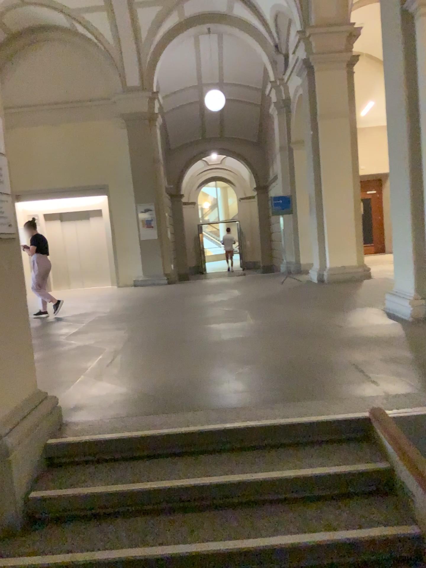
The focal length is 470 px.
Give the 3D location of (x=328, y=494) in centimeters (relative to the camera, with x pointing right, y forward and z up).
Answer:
(57, 233, -105)

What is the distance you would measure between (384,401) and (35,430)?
6.51 feet

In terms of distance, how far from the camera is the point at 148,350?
4.57 meters

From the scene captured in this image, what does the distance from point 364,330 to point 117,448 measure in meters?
2.92

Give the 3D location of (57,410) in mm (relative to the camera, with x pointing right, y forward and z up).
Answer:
(-948, 2863, -778)

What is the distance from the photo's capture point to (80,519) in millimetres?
2318

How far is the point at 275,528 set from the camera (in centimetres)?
213

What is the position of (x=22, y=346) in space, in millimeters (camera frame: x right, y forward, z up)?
(-1071, 2637, -357)

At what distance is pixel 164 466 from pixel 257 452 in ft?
1.66

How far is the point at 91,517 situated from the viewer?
91.7 inches

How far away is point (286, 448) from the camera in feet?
8.45

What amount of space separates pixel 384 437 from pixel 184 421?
43.7 inches

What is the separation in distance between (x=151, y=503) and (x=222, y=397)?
92 cm

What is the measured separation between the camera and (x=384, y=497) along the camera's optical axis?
7.45ft

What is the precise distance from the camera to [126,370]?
3.94 metres

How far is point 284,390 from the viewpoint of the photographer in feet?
10.4

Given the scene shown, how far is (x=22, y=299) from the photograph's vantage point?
2711 mm
